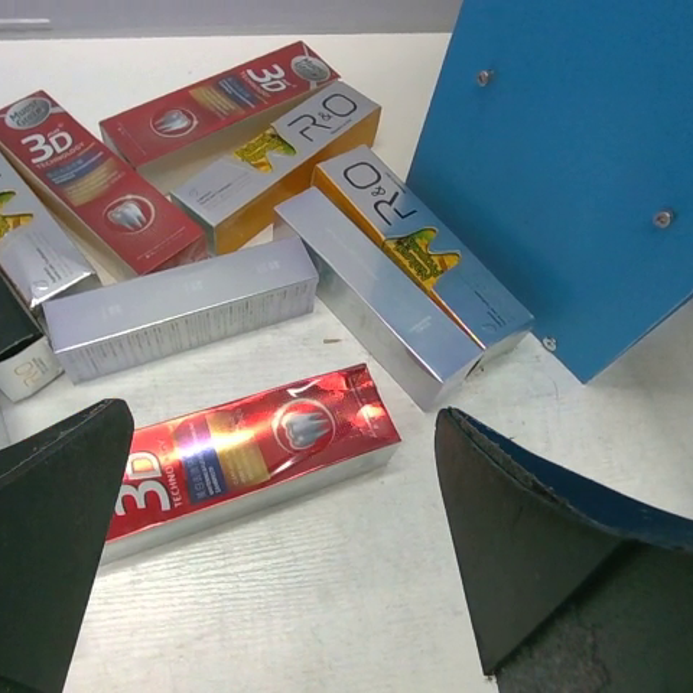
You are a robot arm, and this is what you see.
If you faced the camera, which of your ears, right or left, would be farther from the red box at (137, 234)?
left

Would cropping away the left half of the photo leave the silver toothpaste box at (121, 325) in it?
no

